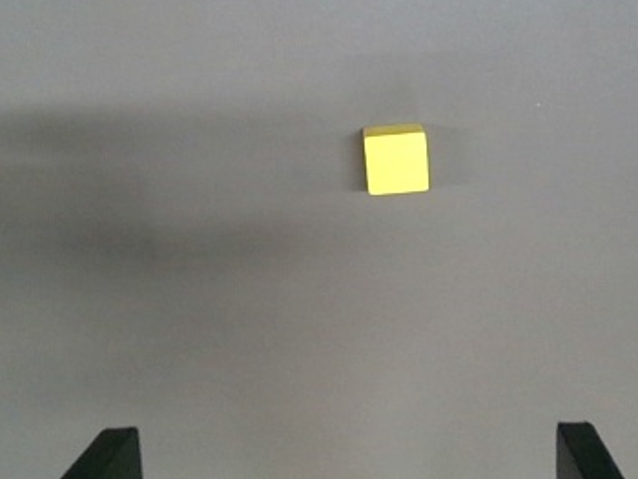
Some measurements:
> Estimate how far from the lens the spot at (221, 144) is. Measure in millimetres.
Along the camera's viewing axis, the spot at (221, 144) is 616 millimetres out.
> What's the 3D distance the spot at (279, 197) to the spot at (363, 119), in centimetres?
The segment joining the spot at (279, 197) and the spot at (363, 119) has a length of 10.1 centimetres.
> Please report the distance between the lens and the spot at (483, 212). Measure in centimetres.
Measured from the camera, the spot at (483, 212) is 62.1 centimetres away.
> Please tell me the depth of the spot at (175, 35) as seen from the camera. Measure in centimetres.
The depth of the spot at (175, 35) is 58.8 centimetres.
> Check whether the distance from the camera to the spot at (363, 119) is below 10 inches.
no
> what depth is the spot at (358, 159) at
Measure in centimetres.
The depth of the spot at (358, 159) is 61.3 centimetres.
